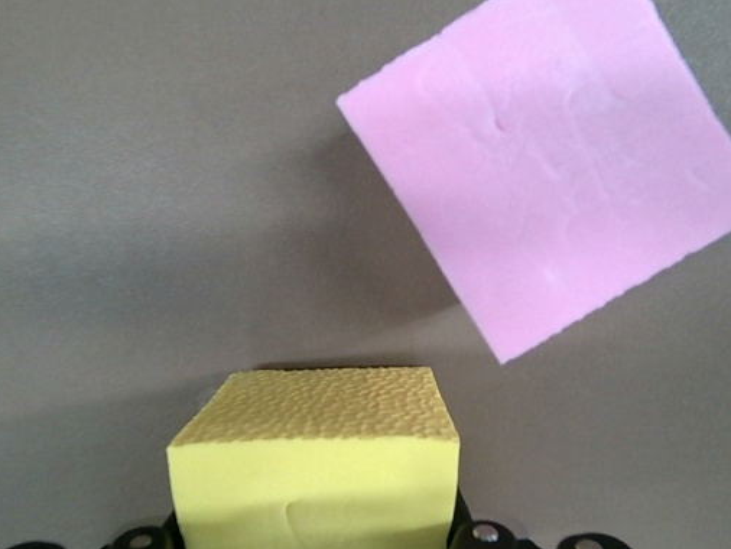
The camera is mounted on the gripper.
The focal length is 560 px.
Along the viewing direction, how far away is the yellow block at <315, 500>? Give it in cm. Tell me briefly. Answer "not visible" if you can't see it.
Roughly 11.1 centimetres from the viewpoint.

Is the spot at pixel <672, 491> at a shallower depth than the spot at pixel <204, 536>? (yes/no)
no

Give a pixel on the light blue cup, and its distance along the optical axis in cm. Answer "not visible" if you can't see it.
not visible

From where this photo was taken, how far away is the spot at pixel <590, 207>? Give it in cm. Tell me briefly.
Close to 10.9 centimetres.

